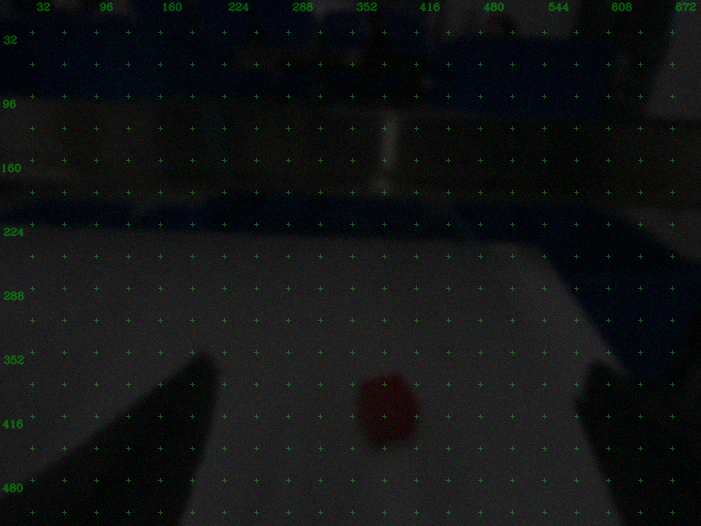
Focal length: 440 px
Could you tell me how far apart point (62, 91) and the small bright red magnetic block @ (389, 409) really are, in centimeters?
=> Approximately 108.3 cm
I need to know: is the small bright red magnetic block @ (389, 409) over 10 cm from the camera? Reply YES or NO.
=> YES
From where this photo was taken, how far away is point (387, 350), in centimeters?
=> Approximately 42.1 cm
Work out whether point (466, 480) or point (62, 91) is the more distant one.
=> Point (62, 91)
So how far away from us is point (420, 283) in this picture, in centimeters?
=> Approximately 52.8 cm
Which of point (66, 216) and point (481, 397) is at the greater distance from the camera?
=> Point (66, 216)
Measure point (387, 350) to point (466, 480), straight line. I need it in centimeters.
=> Approximately 14.5 cm
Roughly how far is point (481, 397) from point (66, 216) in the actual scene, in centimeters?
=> Approximately 171.6 cm
